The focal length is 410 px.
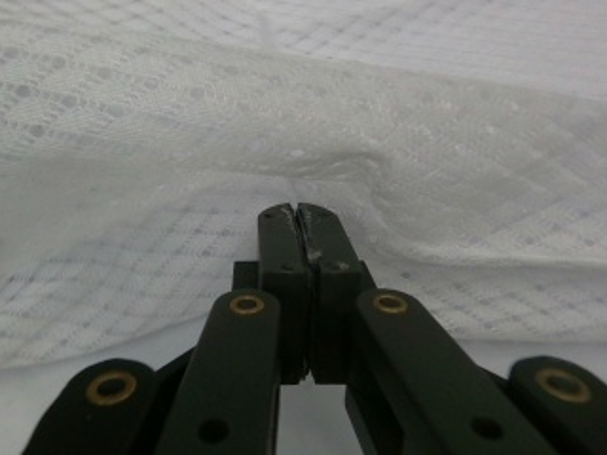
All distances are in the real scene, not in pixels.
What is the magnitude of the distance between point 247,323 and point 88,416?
2.6 cm

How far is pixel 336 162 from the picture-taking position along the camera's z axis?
12.6cm

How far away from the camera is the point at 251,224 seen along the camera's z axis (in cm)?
12.6

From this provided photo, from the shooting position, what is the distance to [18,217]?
11.7 cm

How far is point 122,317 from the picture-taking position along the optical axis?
0.12 meters

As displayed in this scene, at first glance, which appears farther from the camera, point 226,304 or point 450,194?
point 450,194

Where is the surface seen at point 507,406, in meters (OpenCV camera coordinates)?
(0.025, 0.022, 0.052)

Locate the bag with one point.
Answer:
(152,150)

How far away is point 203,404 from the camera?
0.161 feet

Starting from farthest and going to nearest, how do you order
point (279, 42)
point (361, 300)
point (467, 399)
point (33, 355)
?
point (279, 42) > point (33, 355) > point (361, 300) > point (467, 399)

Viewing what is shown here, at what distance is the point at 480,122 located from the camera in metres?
0.12

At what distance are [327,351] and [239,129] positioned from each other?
0.230 feet

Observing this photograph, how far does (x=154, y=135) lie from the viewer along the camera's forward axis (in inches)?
4.73

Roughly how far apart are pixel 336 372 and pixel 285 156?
0.07 meters

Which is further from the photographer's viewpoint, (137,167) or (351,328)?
(137,167)

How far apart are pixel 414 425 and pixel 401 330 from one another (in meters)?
0.02

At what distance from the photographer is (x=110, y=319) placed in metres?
0.12

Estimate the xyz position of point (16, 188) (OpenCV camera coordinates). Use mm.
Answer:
(-87, -12, 117)
